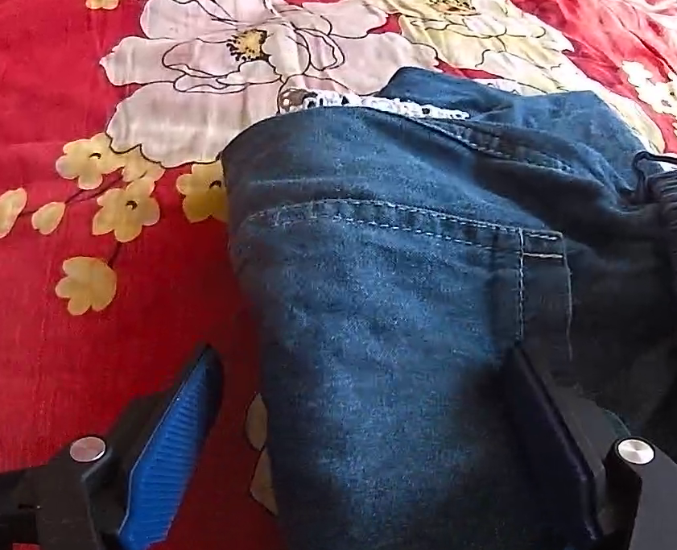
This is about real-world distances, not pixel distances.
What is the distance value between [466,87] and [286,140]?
93mm

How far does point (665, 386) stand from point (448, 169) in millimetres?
86

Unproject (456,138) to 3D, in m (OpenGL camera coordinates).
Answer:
(0.037, 0.042, -0.147)

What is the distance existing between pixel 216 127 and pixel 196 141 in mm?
10

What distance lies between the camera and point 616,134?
0.174 m

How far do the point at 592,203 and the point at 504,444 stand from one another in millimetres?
77

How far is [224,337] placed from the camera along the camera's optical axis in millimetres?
146

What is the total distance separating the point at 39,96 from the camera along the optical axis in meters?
0.191

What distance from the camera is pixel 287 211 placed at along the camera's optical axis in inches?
4.82

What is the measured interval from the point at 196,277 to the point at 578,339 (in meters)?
0.115

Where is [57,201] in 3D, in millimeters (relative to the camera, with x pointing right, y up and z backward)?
(-108, 26, -167)

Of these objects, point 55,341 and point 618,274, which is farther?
point 55,341

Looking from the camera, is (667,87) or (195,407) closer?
(195,407)

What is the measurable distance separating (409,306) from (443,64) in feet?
0.559

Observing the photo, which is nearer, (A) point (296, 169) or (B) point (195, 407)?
(B) point (195, 407)

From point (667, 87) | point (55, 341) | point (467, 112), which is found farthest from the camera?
point (667, 87)

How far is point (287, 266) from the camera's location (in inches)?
4.46

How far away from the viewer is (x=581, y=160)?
5.50 inches

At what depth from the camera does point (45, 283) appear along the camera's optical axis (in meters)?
0.150

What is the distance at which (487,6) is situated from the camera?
29.6cm

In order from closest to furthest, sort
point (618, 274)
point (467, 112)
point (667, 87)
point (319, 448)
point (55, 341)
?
point (319, 448)
point (618, 274)
point (55, 341)
point (467, 112)
point (667, 87)

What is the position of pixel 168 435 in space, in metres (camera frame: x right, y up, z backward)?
(-0.032, -0.031, -0.088)

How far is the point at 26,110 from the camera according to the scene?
0.187 meters
